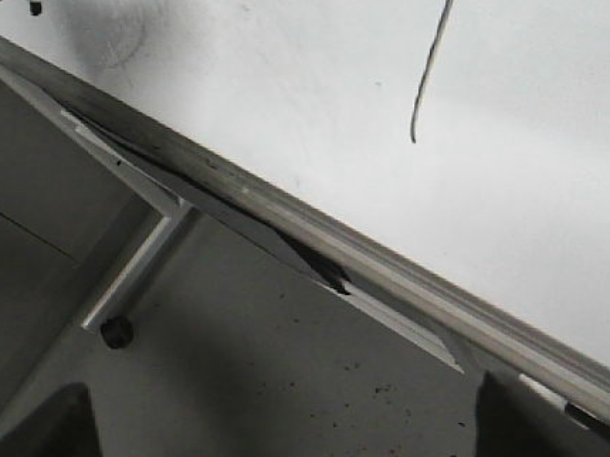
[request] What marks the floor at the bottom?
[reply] Small dark specks
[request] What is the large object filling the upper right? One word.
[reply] Table
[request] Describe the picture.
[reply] A white surface with a thin dark line on it is seen from above at an angle, with its edge, metal supports and a speckled grey floor below.
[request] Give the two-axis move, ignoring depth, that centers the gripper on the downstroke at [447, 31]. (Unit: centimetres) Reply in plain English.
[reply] Jog 5.8 cm to the right and 5.4 cm up.
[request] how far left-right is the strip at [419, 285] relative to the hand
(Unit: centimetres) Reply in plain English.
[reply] Close to 5.9 cm to the right.
